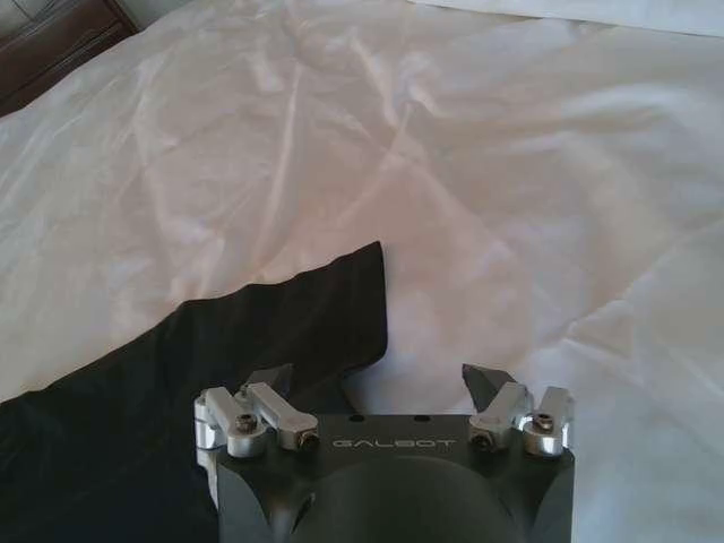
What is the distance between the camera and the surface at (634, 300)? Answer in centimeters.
22.1
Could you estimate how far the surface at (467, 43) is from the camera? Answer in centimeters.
44.5
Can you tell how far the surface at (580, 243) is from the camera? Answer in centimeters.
25.0
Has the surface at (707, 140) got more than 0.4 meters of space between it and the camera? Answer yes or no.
No
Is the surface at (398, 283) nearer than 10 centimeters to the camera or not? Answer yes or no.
No
